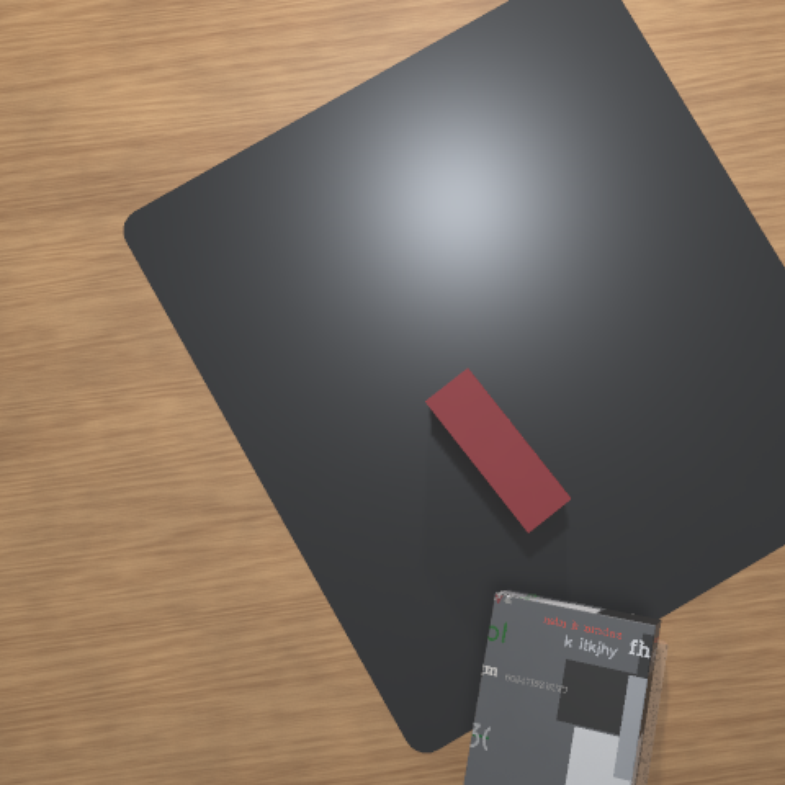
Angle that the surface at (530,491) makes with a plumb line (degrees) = 90°
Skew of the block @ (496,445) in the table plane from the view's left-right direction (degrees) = 52°
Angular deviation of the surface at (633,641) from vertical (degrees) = 75°
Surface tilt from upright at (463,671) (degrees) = 90°
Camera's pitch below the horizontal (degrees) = 83°
